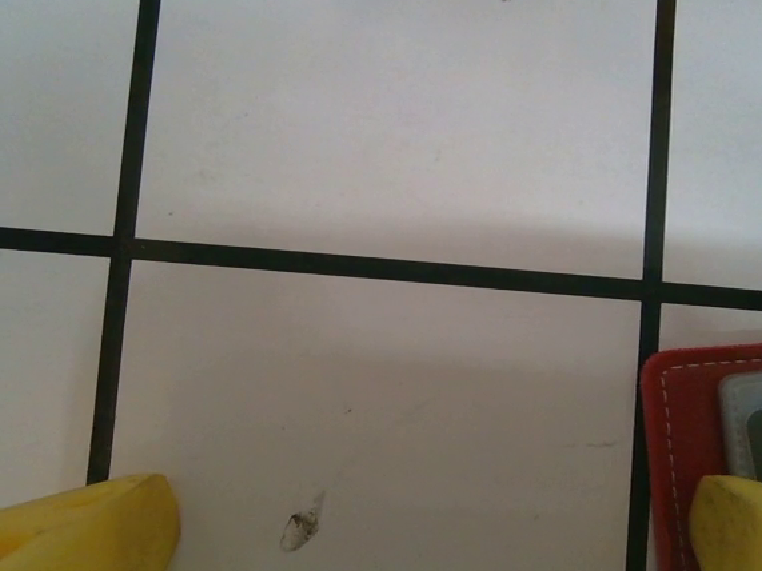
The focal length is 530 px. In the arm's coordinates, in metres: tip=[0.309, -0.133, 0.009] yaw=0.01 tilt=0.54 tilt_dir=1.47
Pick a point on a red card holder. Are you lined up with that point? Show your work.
Red card holder: pixel (681, 379)
Spot straight below the gripper: (431, 495)
Offset right in the picture ≈ 0.045 m
Offset up in the picture ≈ 0.022 m
Picture right, in the arm's axes = (cos(yaw), sin(yaw)) = (cos(0.01), sin(0.01)) = (1.000, 0.010)
Picture up, in the arm's axes = (-sin(yaw), cos(yaw)) = (-0.010, 1.000)
Move = offset right × picture right + offset up × picture up = 0.045 × (1.000, 0.010) + 0.022 × (-0.010, 1.000) = (0.045, 0.022) m
New position = tip + move = (0.309, -0.133) + (0.045, 0.022) = (0.354, -0.111) m
Length of the move = √(0.045² + 0.022²) = 0.050 m
Lined up (within 0.02 m)? 0.050 ≥ 0.02, so no
